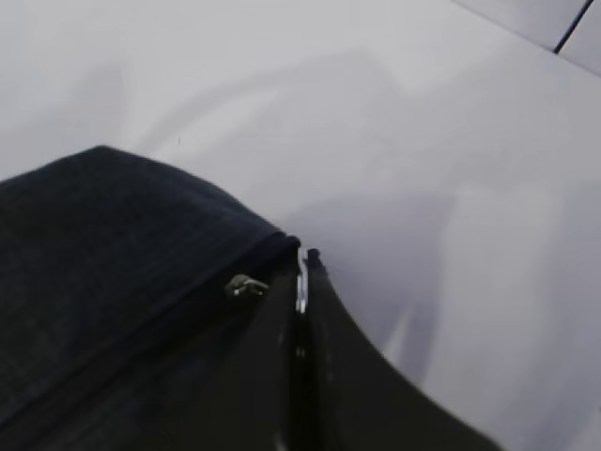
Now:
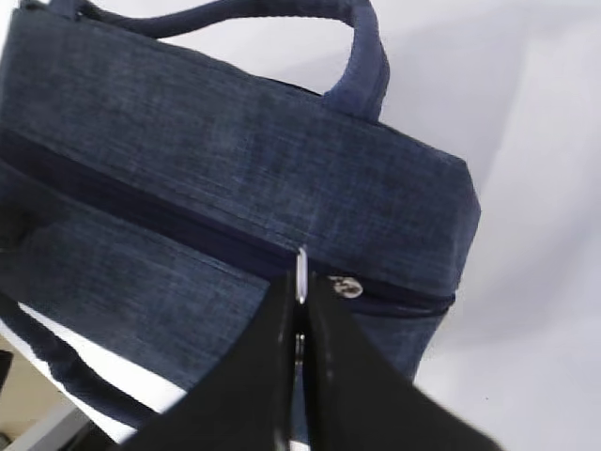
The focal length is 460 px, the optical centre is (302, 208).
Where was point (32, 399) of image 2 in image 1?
out of view
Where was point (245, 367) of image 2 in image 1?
on the gripper
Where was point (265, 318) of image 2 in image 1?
on the gripper
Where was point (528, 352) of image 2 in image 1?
out of view
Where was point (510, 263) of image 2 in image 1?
out of view
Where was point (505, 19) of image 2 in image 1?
[389, 199]
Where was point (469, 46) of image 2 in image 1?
[347, 225]
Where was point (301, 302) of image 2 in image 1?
on the gripper
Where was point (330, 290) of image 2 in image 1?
on the gripper
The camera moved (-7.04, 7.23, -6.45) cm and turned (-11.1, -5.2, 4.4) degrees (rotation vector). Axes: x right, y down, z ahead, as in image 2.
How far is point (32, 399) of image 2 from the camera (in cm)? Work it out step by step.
In image 1: out of view, so can't triangulate
Estimated depth ~ 120.5 cm
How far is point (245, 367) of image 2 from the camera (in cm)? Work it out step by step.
In image 1: it moves with the camera, so can't triangulate
Estimated depth ~ 7.7 cm
